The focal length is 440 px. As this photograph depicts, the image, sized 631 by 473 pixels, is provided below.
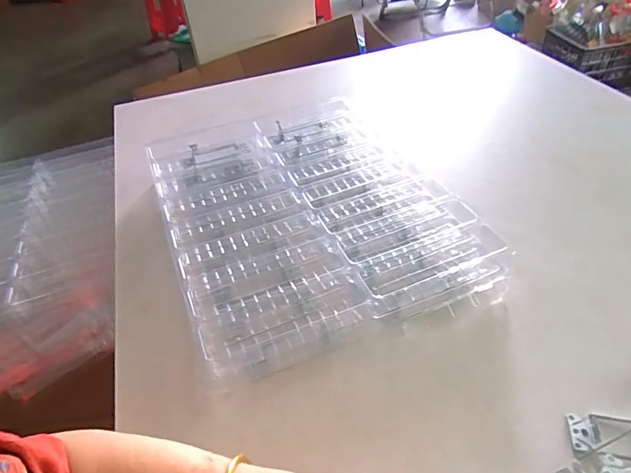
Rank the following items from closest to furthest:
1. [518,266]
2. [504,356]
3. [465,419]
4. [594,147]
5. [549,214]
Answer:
[465,419] < [504,356] < [518,266] < [549,214] < [594,147]

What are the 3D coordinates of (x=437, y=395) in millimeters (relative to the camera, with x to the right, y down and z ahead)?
(115, 151, 417)

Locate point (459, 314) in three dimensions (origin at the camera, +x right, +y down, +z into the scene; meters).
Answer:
(0.154, 0.083, 0.471)

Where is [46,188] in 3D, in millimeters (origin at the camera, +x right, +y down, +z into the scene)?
(-523, -95, 858)

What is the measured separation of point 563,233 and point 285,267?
34.9cm

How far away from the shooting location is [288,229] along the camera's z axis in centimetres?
54.3

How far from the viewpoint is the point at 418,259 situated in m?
0.499

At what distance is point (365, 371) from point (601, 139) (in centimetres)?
53.3

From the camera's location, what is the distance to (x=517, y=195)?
596 mm

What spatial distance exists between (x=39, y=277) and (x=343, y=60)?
0.724m

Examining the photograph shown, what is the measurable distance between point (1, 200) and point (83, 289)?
0.324m

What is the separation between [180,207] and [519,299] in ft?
1.421

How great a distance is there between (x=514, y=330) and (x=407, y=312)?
112 mm

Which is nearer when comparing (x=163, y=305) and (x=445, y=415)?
(x=445, y=415)

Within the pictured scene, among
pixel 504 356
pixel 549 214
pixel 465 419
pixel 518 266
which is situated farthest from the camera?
pixel 549 214

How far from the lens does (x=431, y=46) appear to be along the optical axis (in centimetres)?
96.8

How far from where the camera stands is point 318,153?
2.177 ft

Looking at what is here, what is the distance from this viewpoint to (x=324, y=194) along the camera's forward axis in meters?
0.596

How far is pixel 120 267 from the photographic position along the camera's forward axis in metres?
0.578

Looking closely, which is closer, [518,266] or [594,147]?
[518,266]

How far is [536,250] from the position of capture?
1.746 feet

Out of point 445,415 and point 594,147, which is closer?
point 445,415

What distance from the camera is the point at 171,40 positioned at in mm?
2449
